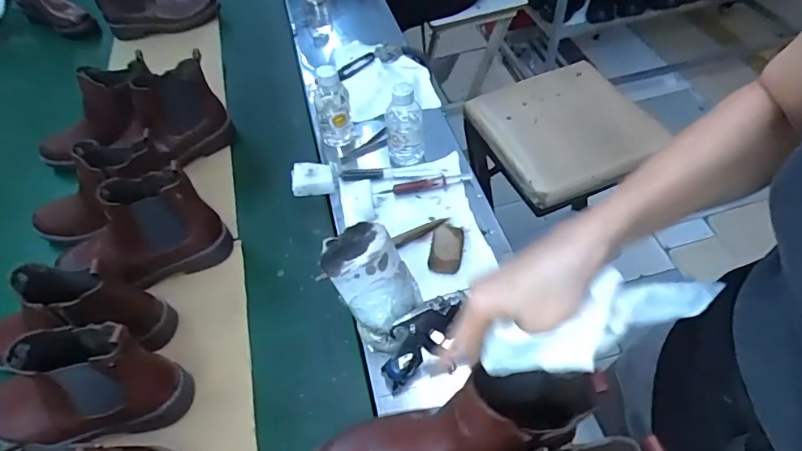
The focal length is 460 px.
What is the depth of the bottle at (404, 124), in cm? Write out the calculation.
Endpoints: (402, 82), (406, 166)
Actual size ≈ 13.0 cm
Size in the image = sqrt((406 - 402)^2 + (166 - 82)^2) = 84 px
Distance = focal length * actual size / size in the image = 460 * 13.0 / 84 = 71.2 cm
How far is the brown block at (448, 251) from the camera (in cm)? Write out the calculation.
Endpoints: (449, 222), (439, 274)
Actual size ≈ 7.2 cm
Size in the image = sqrt((449 - 439)^2 + (274 - 222)^2) = 53 px
Distance = focal length * actual size / size in the image = 460 * 7.2 / 53 = 62.5 cm
